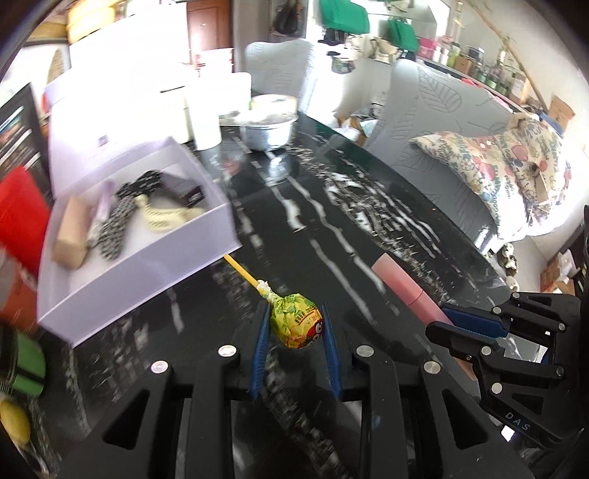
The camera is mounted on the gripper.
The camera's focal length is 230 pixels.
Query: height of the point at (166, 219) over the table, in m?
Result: 0.023m
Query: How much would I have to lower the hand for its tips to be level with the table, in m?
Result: 0.053m
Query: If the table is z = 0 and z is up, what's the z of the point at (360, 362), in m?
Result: 0.097m
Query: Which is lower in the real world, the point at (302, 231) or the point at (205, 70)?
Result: the point at (302, 231)
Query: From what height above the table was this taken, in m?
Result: 0.178m
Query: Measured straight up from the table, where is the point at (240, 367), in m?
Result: 0.093m
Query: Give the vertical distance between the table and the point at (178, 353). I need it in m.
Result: 0.000m
